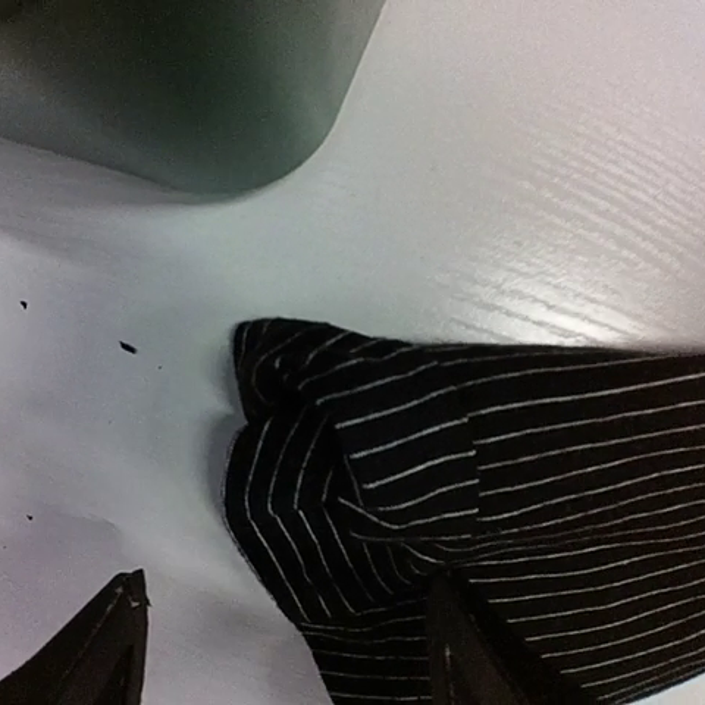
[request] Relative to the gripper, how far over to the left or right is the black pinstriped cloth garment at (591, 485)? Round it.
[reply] 0.07 metres right to line up with the black pinstriped cloth garment at (591, 485).
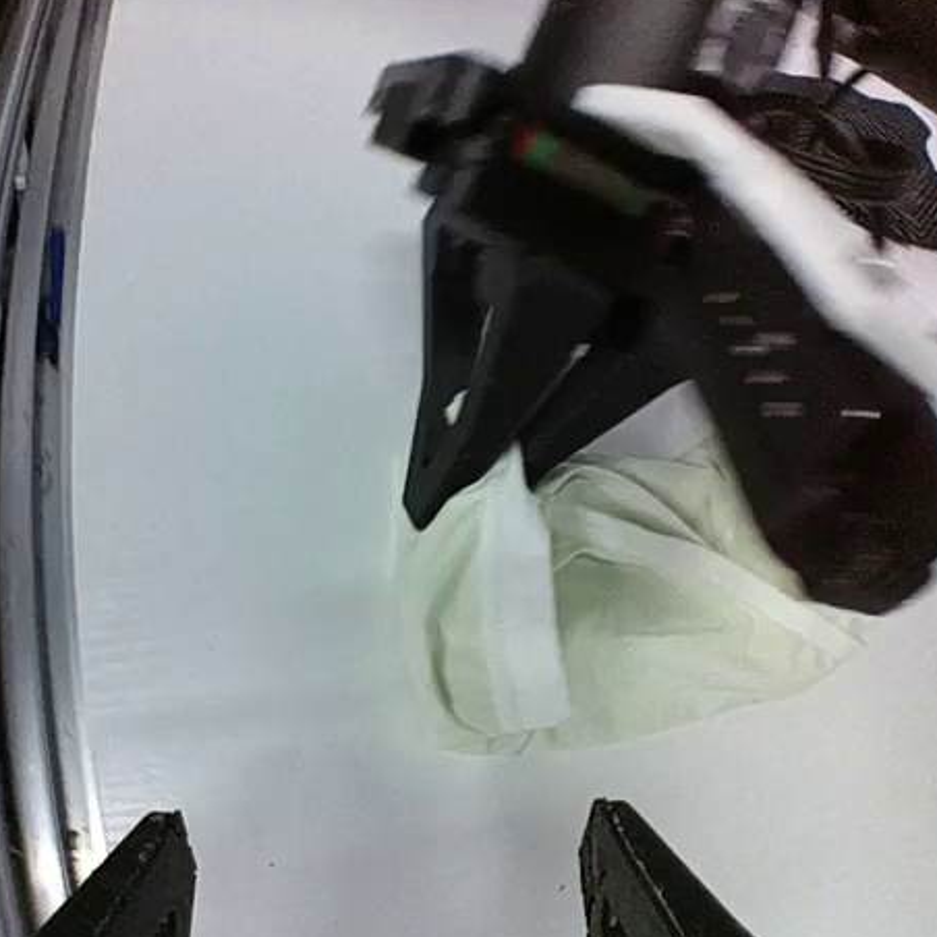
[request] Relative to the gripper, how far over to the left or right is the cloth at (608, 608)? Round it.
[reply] 0.06 metres right to line up with the cloth at (608, 608).
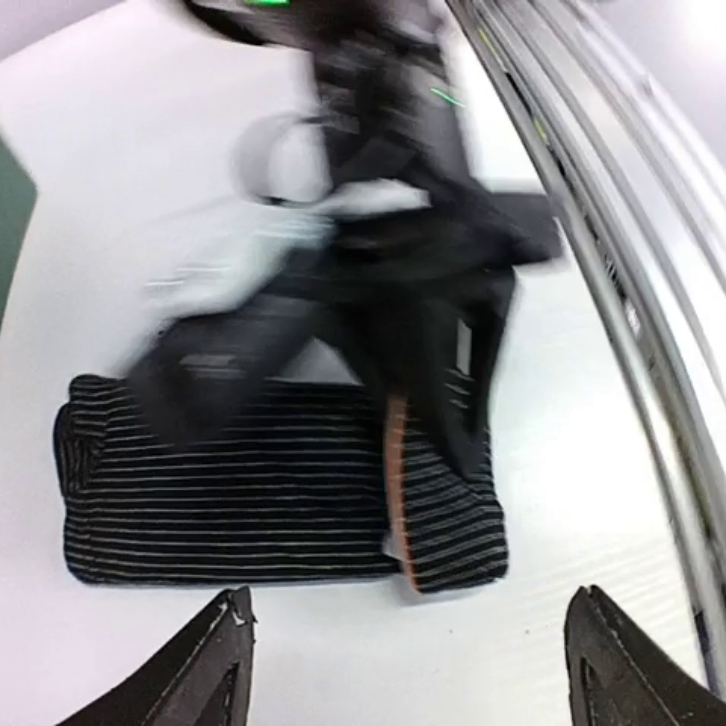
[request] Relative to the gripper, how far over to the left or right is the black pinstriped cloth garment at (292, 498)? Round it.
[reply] 0.05 metres left to line up with the black pinstriped cloth garment at (292, 498).
